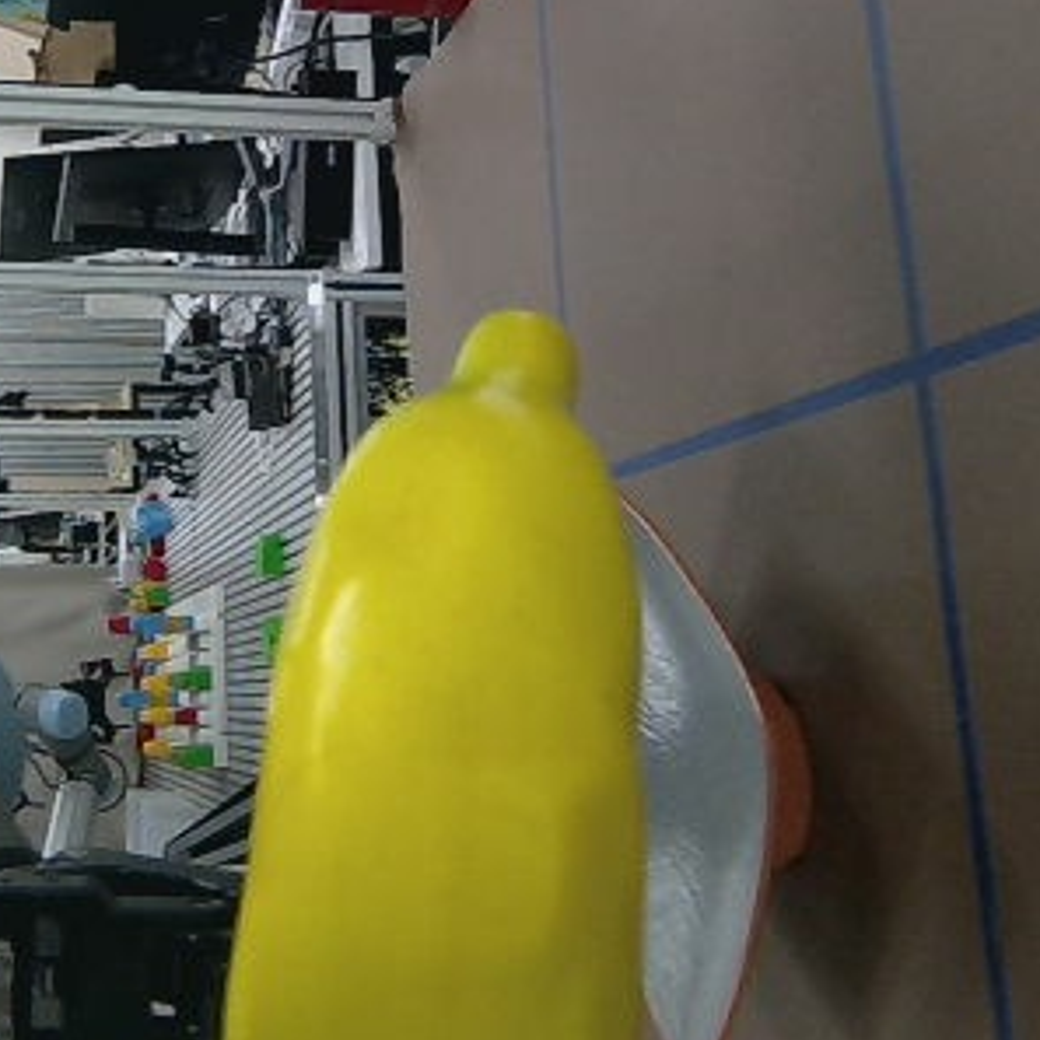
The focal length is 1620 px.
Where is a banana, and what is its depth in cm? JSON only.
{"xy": [435, 971], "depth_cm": 12.4}
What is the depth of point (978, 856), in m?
0.674
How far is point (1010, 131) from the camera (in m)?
0.660
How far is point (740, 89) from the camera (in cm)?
92.4
